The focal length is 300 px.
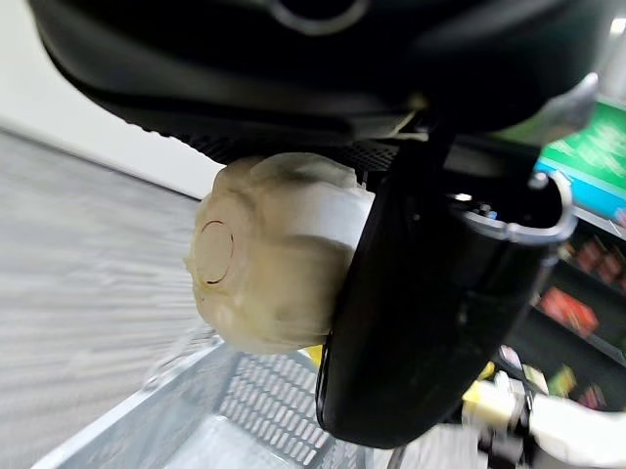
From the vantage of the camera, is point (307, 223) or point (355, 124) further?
point (307, 223)

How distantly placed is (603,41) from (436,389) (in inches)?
2.77

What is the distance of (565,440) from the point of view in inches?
11.00

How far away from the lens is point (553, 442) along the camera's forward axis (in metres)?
0.282

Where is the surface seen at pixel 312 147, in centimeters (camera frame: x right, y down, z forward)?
(-0.4, -2.6, 7.7)

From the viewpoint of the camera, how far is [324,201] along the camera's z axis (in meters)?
0.087

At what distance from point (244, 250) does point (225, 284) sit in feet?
0.044

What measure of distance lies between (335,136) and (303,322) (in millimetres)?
53

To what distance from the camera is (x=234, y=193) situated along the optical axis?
0.089 metres

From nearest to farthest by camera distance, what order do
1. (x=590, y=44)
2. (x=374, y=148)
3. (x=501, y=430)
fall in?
(x=590, y=44) → (x=374, y=148) → (x=501, y=430)

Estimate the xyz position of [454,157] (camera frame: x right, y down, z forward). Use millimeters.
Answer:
(23, -16, 55)

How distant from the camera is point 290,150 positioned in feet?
0.270

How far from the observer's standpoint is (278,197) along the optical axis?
0.085m

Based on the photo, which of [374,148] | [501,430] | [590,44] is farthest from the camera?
[501,430]

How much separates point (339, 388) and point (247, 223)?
0.052m

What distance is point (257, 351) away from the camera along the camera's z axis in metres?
0.096

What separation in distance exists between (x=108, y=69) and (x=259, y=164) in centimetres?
4.2

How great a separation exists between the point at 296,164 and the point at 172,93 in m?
0.040

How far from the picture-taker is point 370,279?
6.5 centimetres

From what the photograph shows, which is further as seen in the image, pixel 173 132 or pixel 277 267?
pixel 277 267

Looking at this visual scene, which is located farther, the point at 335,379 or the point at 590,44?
the point at 335,379

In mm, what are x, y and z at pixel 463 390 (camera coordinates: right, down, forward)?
(31, 33, 69)

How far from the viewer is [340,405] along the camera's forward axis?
81mm
